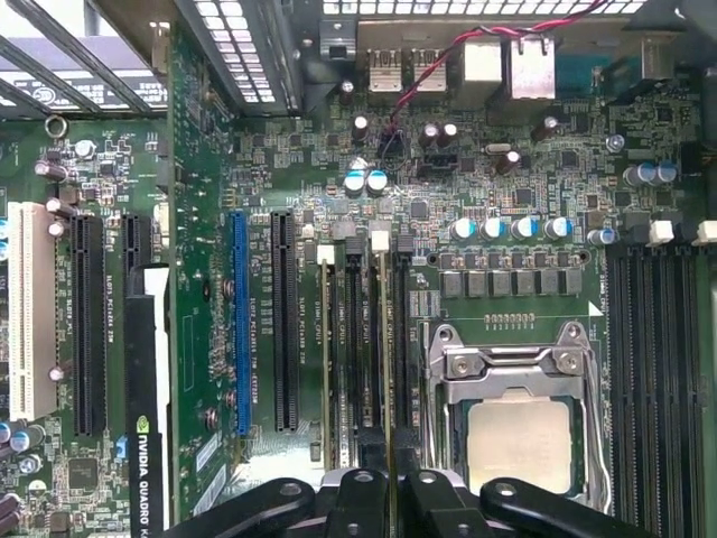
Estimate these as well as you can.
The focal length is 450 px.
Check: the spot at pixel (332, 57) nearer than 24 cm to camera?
Yes.
